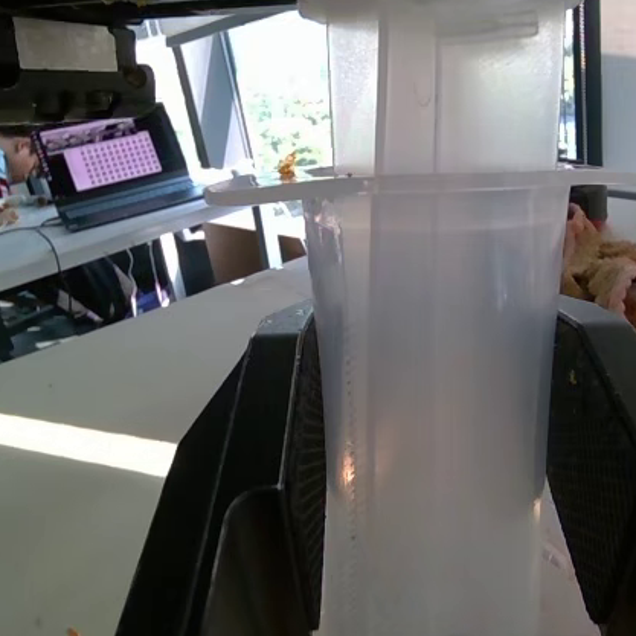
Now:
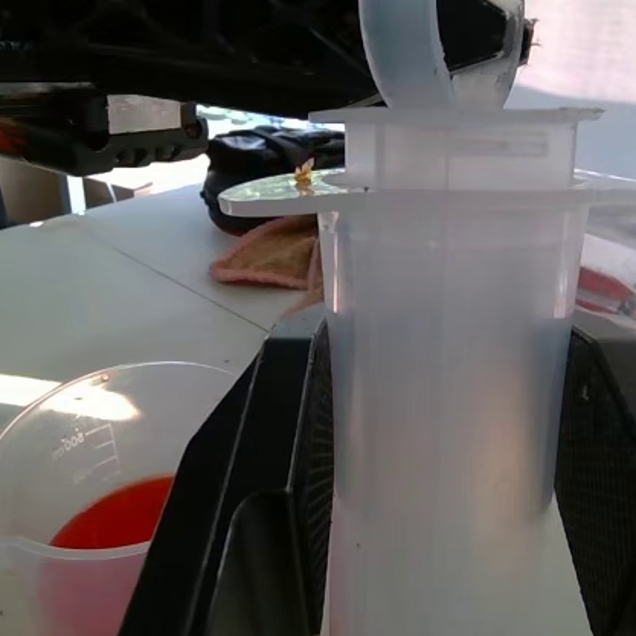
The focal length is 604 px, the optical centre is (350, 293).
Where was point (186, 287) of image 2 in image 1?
hidden
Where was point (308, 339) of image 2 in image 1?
on the gripper
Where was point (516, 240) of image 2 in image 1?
moved
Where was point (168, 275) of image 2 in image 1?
hidden
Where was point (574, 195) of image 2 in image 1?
moved
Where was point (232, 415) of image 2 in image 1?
on the gripper
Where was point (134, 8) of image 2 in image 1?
out of view
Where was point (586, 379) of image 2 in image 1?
on the gripper
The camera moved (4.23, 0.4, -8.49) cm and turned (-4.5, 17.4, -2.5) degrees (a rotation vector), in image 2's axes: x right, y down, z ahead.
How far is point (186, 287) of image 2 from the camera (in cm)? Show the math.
Same point in image 1: hidden, so can't triangulate
Depth by eye ~ 53.5 cm
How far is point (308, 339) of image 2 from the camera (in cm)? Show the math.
Same point in image 1: it moves with the camera, so can't triangulate
Depth by eye ~ 8.4 cm
